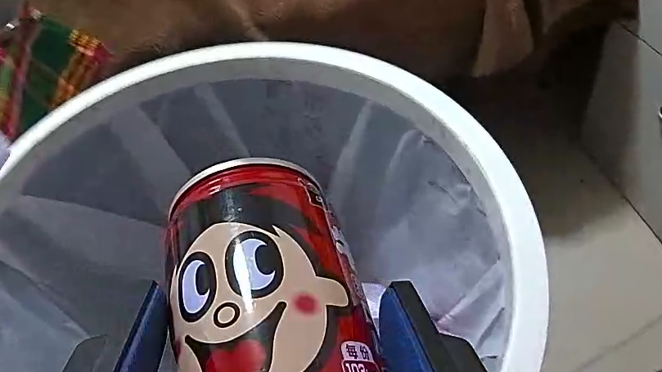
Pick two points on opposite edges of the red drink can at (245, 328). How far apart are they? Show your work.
Physical size ≈ 4.5 cm
Edge pixels: (171, 348), (365, 297)
Size in pixels = √((365 - 171)² + (348 - 297)²) = 201 px
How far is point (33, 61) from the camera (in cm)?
35.9
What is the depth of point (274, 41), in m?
0.531
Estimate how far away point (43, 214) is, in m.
0.233
